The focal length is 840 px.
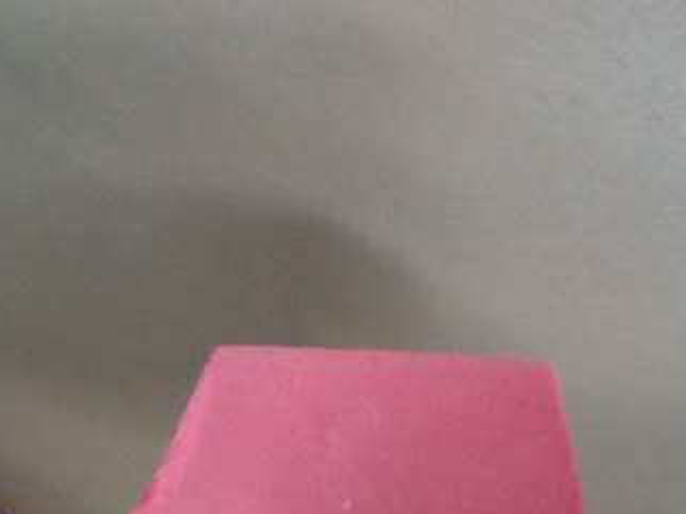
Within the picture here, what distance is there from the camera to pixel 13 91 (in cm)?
24.5

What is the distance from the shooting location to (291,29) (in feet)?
0.750

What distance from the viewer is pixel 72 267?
0.255 m

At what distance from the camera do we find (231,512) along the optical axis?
107 mm

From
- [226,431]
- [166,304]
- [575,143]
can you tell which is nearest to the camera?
[226,431]

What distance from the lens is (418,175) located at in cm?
23.4

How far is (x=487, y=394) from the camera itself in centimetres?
13.3

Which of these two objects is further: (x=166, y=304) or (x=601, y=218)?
(x=166, y=304)

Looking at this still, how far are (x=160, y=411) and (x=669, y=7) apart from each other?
0.620 feet

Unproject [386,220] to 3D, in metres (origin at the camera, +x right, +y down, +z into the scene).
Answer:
(0.013, -0.011, 0.238)

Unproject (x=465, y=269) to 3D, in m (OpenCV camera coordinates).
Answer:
(0.036, 0.004, 0.238)

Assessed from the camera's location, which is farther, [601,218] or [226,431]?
[601,218]

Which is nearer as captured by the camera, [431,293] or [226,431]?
[226,431]

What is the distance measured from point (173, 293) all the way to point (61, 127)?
2.25 inches

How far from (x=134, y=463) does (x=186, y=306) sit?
0.178 feet

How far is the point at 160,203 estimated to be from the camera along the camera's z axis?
0.246 metres

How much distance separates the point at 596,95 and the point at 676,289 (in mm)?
60

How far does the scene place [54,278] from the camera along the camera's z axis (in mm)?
257

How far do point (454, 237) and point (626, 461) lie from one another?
8.5 cm

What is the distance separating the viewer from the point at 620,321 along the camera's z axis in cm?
23.5

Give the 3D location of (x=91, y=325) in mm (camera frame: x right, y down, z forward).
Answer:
(-74, 20, 259)

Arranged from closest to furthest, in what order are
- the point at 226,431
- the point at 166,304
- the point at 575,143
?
the point at 226,431
the point at 575,143
the point at 166,304
